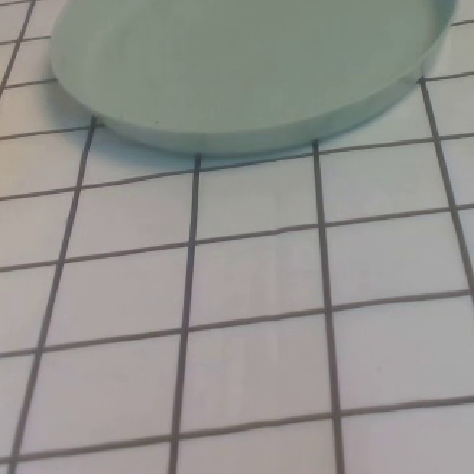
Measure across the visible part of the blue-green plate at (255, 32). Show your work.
True size ≈ 18.3 cm
Edge pixels: (52, 65), (456, 1)
Size in pixels = sqrt((456 - 52)^2 + (65 - 1)^2) = 409 px
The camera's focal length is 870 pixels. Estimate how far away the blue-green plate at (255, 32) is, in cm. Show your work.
Distance from the camera = focal length * true size / size in pixels = 870 * 18.3 / 409 = 38.9 cm
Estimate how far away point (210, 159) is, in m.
0.358
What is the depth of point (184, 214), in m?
0.337
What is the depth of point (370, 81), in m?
0.379
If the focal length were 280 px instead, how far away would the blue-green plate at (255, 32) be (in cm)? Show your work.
Distance from the camera = focal length * true size / size in pixels = 280 * 18.3 / 409 = 12.5 cm
